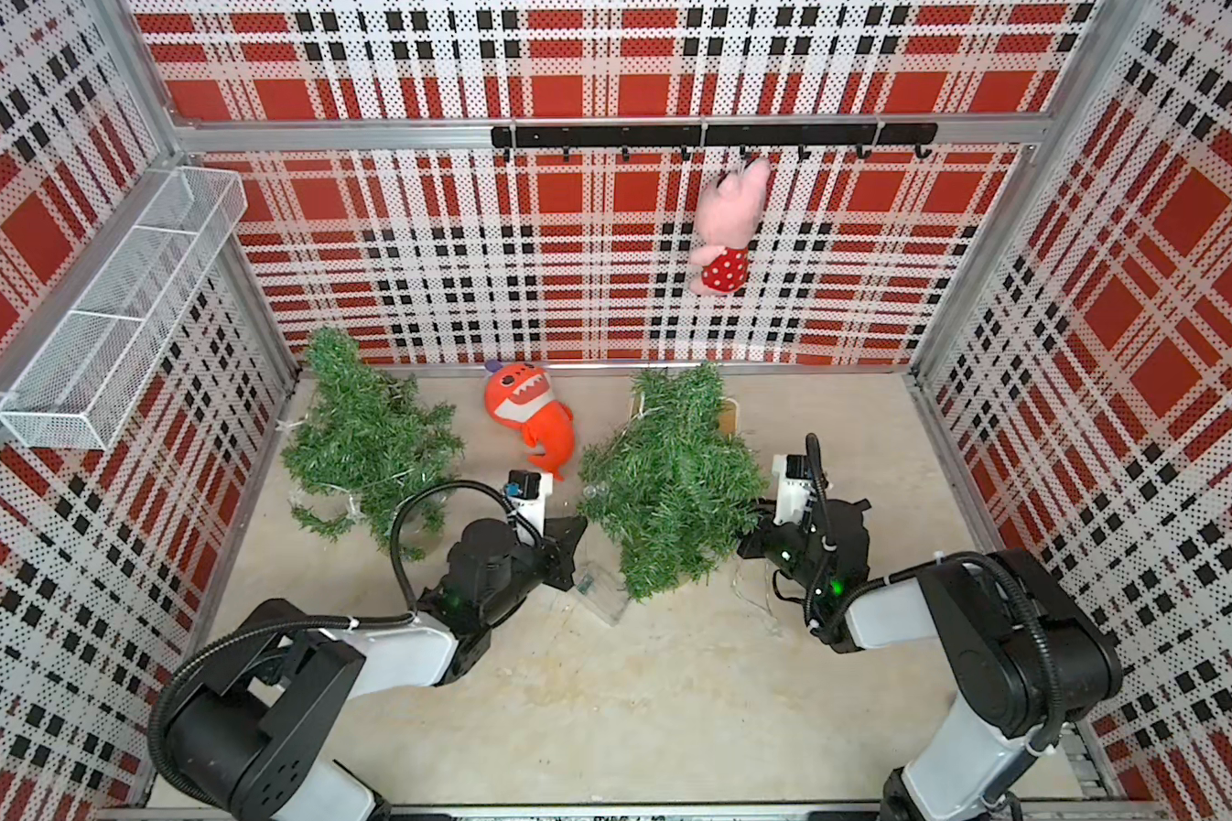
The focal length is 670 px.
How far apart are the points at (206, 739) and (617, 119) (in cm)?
85.2
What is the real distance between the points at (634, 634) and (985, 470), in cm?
65.5
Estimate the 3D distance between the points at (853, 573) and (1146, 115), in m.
0.642
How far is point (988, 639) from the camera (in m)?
0.494
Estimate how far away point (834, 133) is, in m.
0.905
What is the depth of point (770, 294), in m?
1.182
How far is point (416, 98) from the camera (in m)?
0.896
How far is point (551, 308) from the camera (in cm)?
120.3
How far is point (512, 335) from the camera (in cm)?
125.3
